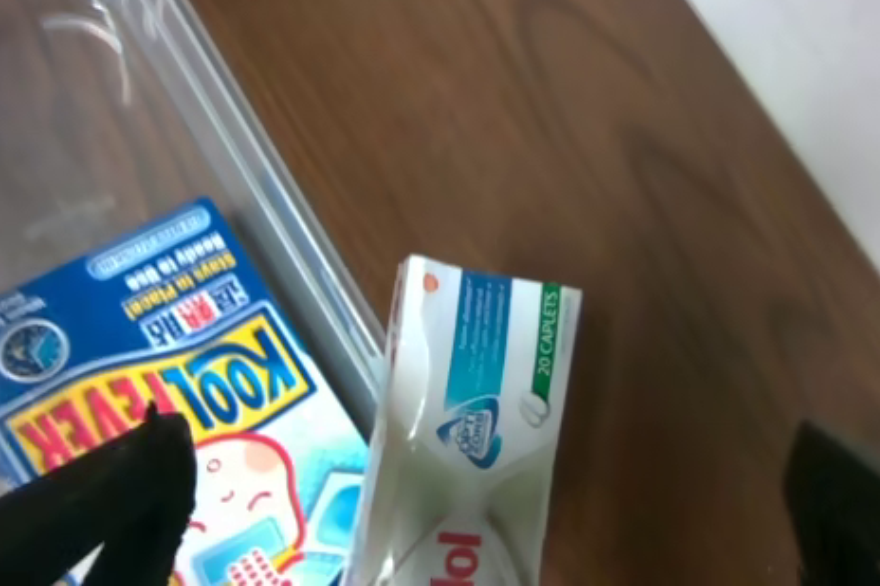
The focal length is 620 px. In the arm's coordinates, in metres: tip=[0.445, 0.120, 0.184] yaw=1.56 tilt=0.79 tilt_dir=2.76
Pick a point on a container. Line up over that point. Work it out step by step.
Container: at (73, 122)
Where the gripper would land: (348, 446)
Gap right in the image ≈ -0.123 m
Gap up in the image ≈ 0.132 m
Image right, in the arm's axes = (cos(yaw), sin(yaw)) = (cos(1.56), sin(1.56)) = (0.011, 1.000)
Image up, in the arm's axes = (-sin(yaw), cos(yaw)) = (-1.000, 0.011)
Move = gap right * image right + gap up * image up = -0.123 * (0.011, 1.000) + 0.132 * (-1.000, 0.011) = (-0.133, -0.122) m
Goal = tip + move = (0.445, 0.120) + (-0.133, -0.122) = (0.312, -0.002) m
Distance to move = sqrt((-0.133)^2 + (-0.122)^2) = 0.180 m
Lined up before moving (within 0.02 m)? 0.180 >= 0.02, so no
